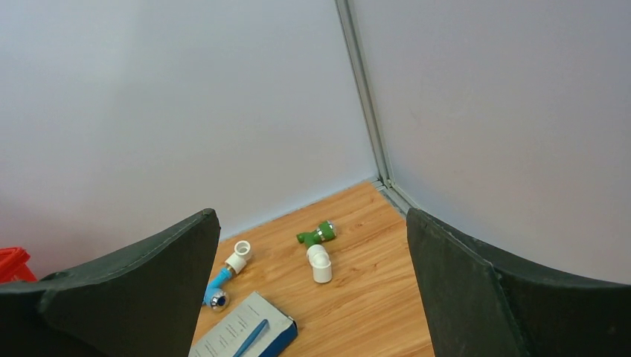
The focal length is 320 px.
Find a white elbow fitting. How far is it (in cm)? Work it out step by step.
Location: (316, 252)
Edges: (314, 244), (325, 282)
Size in the image = √((325 − 314)² + (282 − 244)²) = 40 px
Physical size ≈ 7.1 cm
Depth = focal length × physical size ÷ size in the image = 320 × 7.1 ÷ 40 = 56.8 cm
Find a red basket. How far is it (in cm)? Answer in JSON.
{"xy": [16, 258], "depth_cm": 51.8}
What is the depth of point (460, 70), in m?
0.40
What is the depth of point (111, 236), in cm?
76.2
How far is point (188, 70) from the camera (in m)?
0.65
